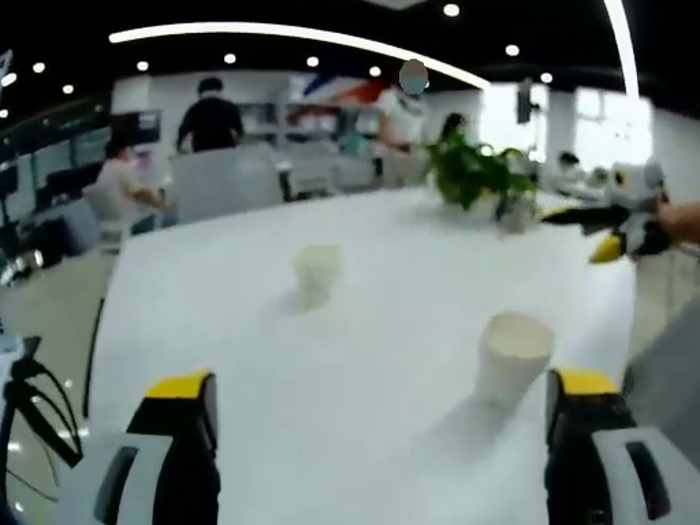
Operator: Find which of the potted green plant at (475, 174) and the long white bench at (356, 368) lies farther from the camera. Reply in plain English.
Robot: The potted green plant.
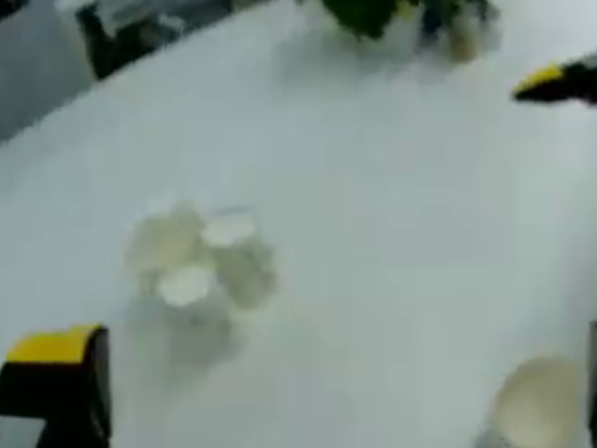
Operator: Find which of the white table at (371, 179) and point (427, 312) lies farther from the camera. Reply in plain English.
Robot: The white table at (371, 179).
